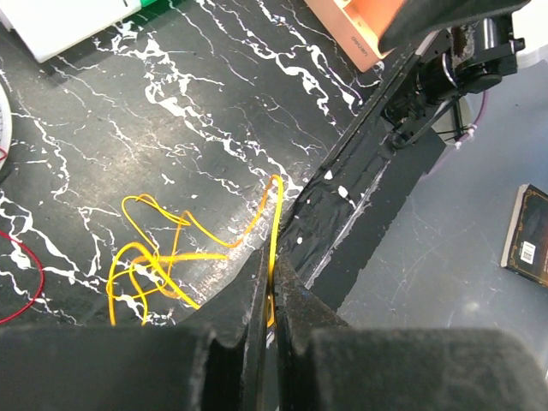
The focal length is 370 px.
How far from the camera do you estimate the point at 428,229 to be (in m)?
0.537

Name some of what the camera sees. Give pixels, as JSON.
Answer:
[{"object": "thin red cable", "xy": [42, 272]}]

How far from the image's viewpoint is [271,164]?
45.9 cm

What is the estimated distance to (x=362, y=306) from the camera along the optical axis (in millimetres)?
484

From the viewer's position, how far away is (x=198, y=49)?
1.447 ft

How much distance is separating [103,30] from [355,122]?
12.89 inches

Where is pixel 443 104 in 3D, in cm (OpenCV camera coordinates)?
(25.7, -15.3, 56.1)

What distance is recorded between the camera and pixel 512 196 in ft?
1.997

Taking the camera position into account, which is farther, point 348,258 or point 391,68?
point 391,68

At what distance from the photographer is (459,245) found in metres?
0.555

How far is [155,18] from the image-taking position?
0.426 metres

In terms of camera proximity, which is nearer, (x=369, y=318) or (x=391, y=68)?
(x=369, y=318)

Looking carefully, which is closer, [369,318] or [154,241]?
[154,241]

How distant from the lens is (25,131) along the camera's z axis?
0.367 metres

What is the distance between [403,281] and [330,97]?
272mm

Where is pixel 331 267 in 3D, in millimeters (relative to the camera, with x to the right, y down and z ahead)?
(74, 79, 473)

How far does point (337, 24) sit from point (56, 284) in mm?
456

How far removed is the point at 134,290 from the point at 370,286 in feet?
0.965
